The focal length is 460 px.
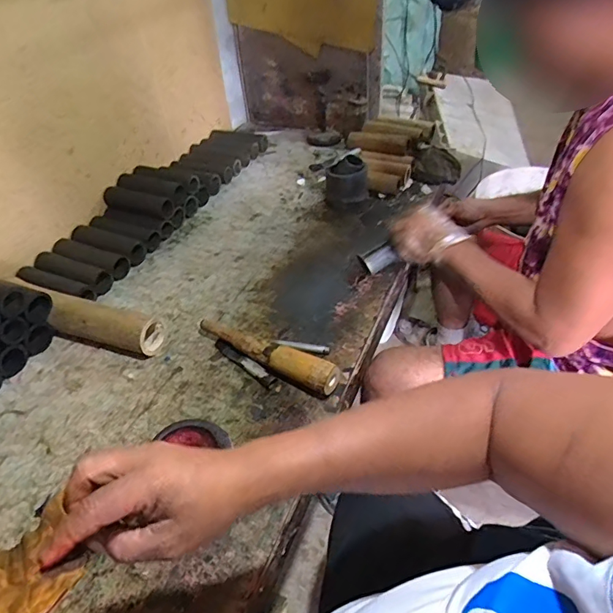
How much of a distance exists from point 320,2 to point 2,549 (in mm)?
1392

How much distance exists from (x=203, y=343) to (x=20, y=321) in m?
0.314

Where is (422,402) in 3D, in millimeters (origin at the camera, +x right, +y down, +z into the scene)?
(99, 81, 392)

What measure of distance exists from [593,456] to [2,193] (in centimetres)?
106.7

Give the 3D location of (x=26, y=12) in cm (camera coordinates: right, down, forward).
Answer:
(-54.2, -56.9, 88.8)

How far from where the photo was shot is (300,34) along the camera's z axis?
135.3 centimetres

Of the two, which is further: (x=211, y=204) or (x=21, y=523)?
(x=211, y=204)

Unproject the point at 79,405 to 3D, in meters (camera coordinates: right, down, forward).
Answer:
(-0.378, 0.165, 0.765)

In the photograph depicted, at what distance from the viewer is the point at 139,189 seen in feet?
3.804

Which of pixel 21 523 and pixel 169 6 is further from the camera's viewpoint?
pixel 169 6

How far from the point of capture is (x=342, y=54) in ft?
4.411

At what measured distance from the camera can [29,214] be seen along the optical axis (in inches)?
38.64

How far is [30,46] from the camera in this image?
914 millimetres

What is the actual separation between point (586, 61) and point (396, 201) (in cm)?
51.4

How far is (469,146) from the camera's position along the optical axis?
5.419ft

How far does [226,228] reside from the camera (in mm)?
1166

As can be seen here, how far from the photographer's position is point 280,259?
1.045 meters

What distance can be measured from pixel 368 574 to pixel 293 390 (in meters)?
0.288

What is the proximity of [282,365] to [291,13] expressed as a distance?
1.101 metres

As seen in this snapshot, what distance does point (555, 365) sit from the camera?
0.784 meters

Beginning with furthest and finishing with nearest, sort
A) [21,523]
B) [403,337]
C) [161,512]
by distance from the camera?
[403,337] → [21,523] → [161,512]

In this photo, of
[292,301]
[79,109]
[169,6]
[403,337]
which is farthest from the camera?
[403,337]
